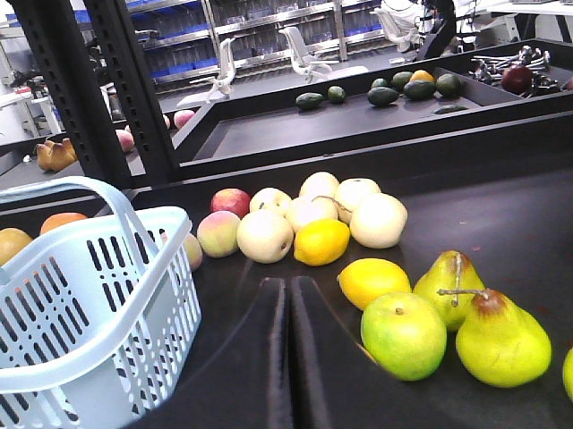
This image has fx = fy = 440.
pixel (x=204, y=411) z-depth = 61 mm
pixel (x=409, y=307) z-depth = 425 mm
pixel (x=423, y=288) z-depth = 472 mm
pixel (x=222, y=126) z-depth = 1587 mm
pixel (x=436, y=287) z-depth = 454 mm
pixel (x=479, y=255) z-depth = 590 mm
